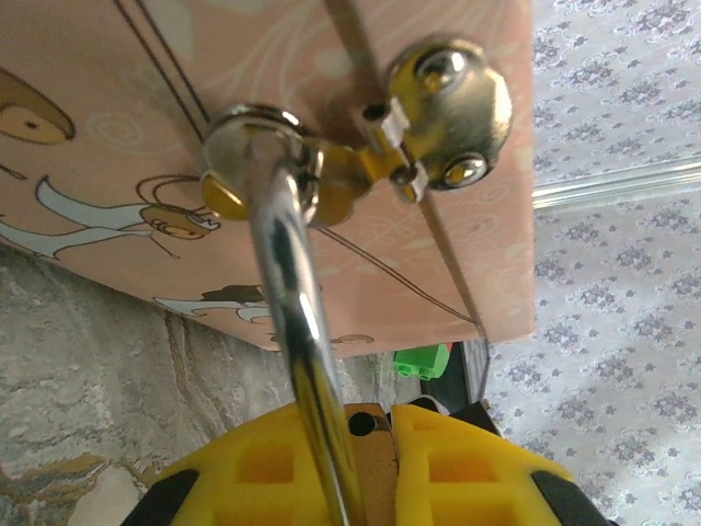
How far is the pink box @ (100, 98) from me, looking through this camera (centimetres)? The pink box @ (100, 98) sits about 4.3 cm away.
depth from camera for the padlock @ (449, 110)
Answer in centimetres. 4.4 cm or so.
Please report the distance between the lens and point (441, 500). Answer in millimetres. It's about 56 mm away.
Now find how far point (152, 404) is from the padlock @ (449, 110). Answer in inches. Best guess: 4.1 in.
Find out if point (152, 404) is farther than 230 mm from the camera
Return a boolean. False
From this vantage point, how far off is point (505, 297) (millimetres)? It's roughly 97 mm from the lens.
